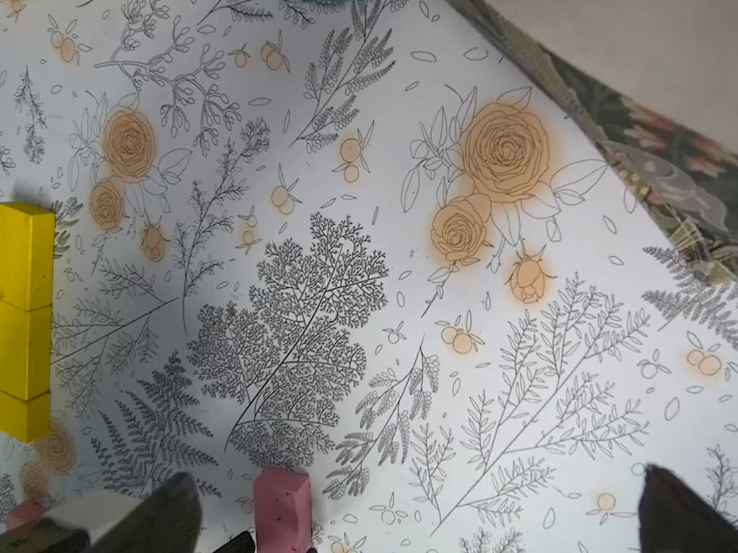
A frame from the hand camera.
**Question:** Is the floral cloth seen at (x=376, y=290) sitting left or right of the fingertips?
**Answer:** left

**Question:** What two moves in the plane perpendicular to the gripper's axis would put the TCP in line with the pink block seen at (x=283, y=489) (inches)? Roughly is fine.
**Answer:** left by 3 inches / down by 6 inches

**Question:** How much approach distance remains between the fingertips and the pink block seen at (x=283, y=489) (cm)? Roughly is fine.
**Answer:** 11 centimetres

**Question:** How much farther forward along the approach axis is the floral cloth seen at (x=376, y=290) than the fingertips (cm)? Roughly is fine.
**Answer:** 14 centimetres

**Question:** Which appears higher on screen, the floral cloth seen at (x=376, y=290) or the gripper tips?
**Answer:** the floral cloth seen at (x=376, y=290)

